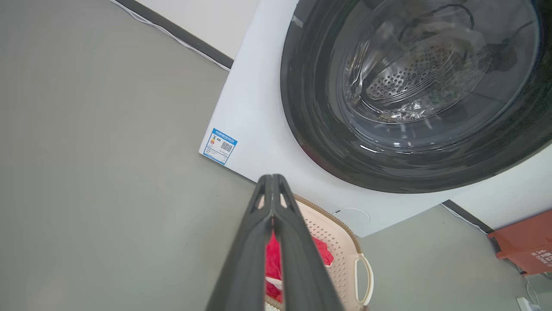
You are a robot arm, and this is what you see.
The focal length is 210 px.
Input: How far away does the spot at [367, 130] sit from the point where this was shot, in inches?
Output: 20.3 inches.
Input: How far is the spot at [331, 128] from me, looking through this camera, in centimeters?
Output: 51.1 centimeters.
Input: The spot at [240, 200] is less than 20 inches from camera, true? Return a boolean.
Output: False
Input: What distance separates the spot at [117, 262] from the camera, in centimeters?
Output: 41.4 centimeters.
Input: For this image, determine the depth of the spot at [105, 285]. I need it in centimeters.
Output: 38.5 centimeters.
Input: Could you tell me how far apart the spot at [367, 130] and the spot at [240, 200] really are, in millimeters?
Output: 412 millimeters.
